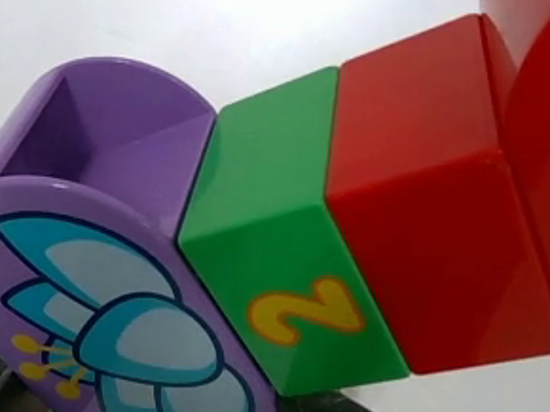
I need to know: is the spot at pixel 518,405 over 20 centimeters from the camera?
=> Yes.
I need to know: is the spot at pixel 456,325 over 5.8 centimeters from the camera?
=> Yes.
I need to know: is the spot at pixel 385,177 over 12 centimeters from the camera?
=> No.
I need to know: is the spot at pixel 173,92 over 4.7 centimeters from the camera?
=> Yes.
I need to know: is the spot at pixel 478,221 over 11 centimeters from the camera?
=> No.
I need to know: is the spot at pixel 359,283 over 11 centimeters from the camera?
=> No.
